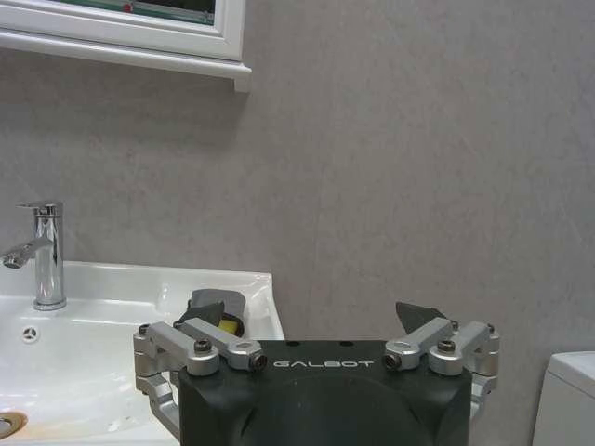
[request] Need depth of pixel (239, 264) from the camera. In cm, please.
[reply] It's roughly 77.0 centimeters from the lens.
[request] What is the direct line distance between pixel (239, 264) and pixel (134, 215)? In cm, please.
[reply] Around 23.4 centimeters.
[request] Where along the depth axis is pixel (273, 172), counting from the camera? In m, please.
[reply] Maybe 0.756 meters.
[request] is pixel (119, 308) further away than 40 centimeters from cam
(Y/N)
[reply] Y.
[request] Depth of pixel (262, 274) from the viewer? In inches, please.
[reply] Approximately 30.3 inches.
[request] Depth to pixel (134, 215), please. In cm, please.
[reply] About 72.9 centimeters.
